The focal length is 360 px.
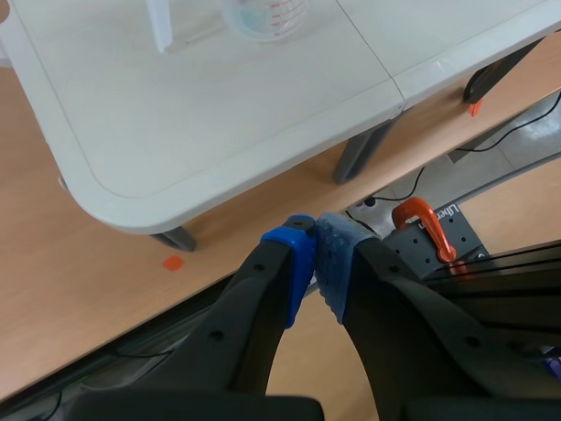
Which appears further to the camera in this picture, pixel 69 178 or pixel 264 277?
pixel 69 178

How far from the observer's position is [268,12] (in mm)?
285

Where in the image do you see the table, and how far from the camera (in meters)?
(170,129), 0.288 meters

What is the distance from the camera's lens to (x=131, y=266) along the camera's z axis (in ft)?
1.588

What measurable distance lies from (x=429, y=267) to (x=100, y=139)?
1.336 ft

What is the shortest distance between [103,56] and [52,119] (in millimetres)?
68

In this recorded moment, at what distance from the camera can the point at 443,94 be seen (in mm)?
552

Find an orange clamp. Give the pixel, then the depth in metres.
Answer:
(436, 234), 0.471 metres

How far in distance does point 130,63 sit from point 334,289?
0.903ft

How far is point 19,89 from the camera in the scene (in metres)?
0.542

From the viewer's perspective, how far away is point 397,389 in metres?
0.081

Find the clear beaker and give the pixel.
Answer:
(267, 7)

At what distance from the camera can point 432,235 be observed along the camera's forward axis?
1.557ft

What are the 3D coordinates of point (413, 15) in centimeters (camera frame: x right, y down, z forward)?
(12.0, -17.6, 32.4)

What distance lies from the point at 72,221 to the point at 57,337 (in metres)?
0.153

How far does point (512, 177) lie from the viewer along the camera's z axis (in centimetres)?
51.3

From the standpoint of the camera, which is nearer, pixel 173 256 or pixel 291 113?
pixel 291 113

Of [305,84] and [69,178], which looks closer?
[69,178]

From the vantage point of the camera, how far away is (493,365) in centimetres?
5.9

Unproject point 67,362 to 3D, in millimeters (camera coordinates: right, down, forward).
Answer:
(-274, 196, 456)
